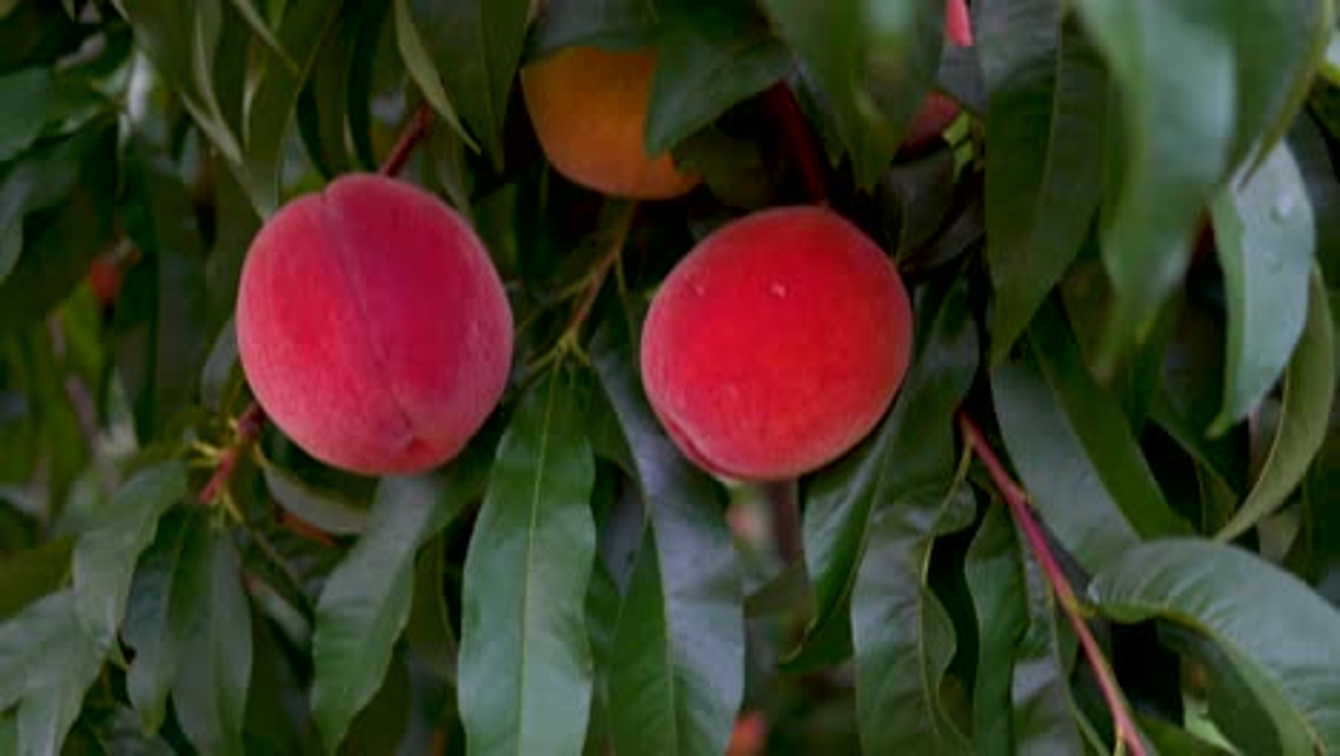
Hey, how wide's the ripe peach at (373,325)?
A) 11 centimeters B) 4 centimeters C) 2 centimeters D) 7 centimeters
D) 7 centimeters
